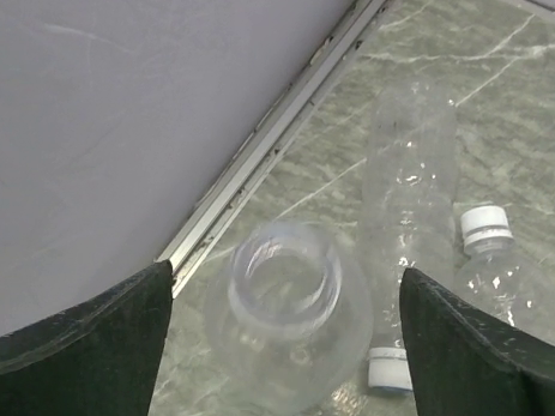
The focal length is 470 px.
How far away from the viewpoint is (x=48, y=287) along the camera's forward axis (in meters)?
0.272

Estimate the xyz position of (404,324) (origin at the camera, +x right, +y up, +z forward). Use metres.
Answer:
(0.039, -0.035, 0.139)

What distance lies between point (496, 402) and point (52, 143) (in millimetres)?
214

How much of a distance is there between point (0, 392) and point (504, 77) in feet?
1.432

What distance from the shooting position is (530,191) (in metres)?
0.354

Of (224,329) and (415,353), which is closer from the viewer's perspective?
(415,353)

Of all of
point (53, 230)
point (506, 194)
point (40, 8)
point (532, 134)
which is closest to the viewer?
point (40, 8)

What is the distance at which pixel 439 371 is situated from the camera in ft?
0.336

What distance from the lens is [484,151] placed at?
0.371 meters

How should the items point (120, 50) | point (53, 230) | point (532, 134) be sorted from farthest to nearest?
point (532, 134) → point (53, 230) → point (120, 50)

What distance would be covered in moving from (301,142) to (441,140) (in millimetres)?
111

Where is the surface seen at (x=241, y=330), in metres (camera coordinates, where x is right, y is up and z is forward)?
(-0.024, -0.082, 0.315)

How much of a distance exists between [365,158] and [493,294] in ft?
0.468

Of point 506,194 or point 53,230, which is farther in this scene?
point 506,194

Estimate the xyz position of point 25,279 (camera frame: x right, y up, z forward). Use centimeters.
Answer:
(-13.2, -3.8, 25.3)

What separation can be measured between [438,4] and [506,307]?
0.304 metres

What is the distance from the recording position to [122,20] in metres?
0.224

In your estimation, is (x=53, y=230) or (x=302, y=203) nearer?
(x=53, y=230)

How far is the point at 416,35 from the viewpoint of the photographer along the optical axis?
0.427m

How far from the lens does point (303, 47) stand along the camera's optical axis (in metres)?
0.426

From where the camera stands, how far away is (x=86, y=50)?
0.214 metres

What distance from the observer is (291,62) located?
16.60 inches

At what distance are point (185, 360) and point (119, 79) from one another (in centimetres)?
17.8
